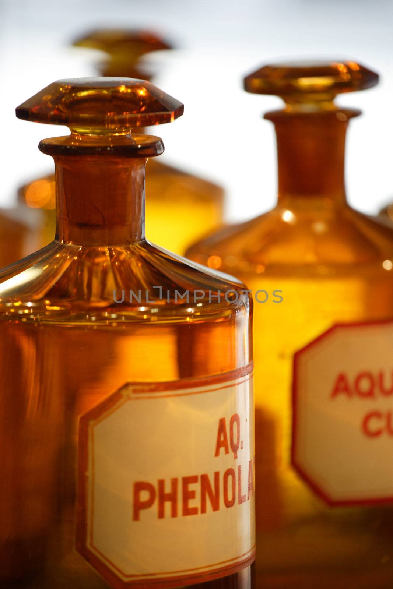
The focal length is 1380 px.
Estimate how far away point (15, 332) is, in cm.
38.9
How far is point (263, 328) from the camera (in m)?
0.481
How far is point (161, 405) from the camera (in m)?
0.386
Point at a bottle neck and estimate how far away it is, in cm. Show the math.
Position in the image: (311, 157)
Edge pixels: (306, 205), (310, 113)
Apparent size = sqrt((310 - 306)**2 + (205 - 113)**2) = 92 px
Real size ~ 3.3 cm
Depth = focal length * real size / apparent size = 1380 * 3.3 / 92 = 49.5 cm
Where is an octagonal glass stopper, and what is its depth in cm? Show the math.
Position in the image: (101, 105)
Edge pixels: (17, 107), (182, 105)
Apparent size = sqrt((182 - 17)**2 + (107 - 105)**2) = 165 px
Real size ~ 4.6 cm
Depth = focal length * real size / apparent size = 1380 * 4.6 / 165 = 38.5 cm
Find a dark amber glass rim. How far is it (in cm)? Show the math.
Position in the image: (103, 148)
Edge pixels: (38, 148), (163, 148)
Apparent size = 163 - 38 = 125 px
Real size ~ 3.6 cm
Depth = focal length * real size / apparent size = 1380 * 3.6 / 125 = 39.7 cm
